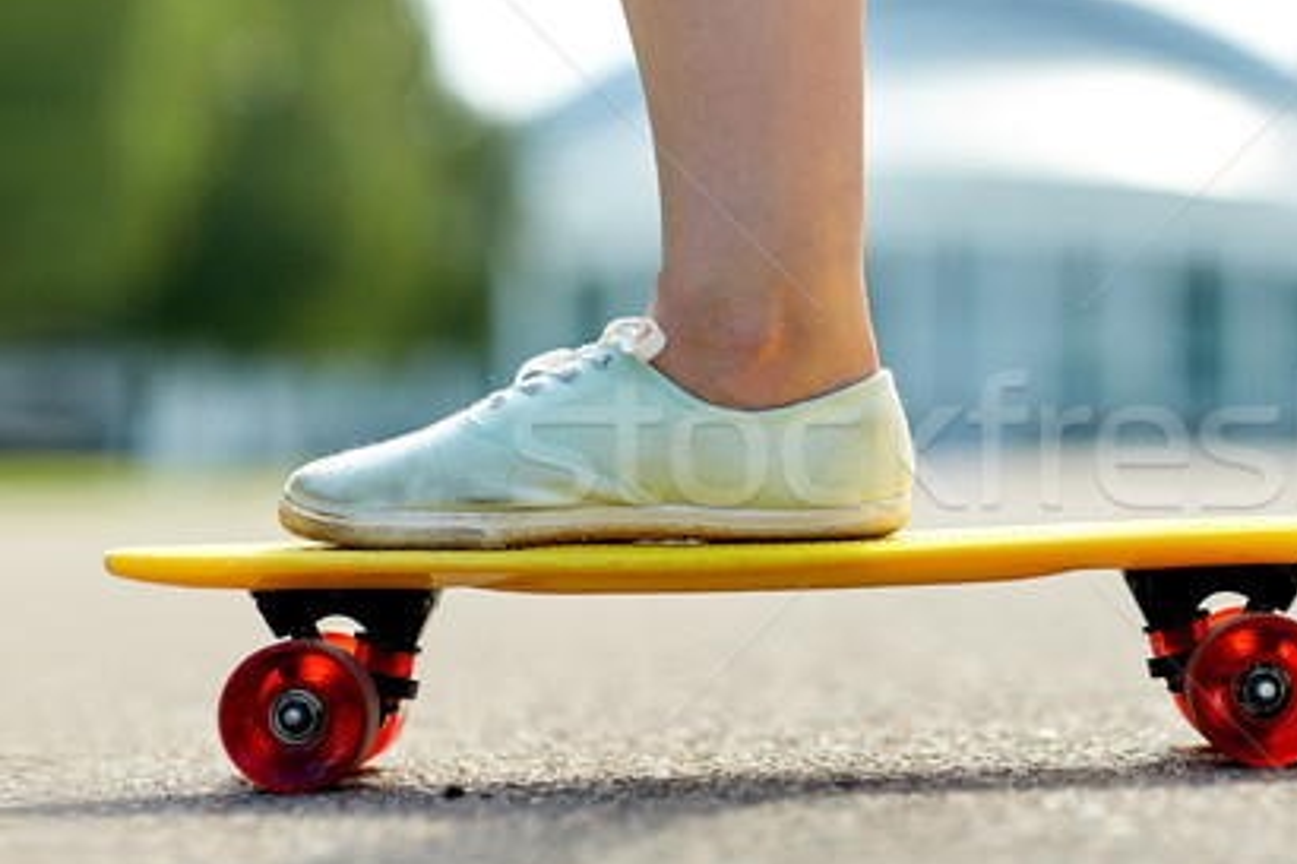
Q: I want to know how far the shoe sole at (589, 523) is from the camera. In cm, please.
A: Depth: 131.7 centimetres.
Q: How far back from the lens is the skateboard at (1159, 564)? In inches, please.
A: Somewhere near 51.8 inches.
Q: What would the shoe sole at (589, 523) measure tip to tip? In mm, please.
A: It's about 255 millimetres long.
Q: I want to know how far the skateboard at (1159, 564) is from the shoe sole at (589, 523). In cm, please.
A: I'd say 23.6 centimetres.
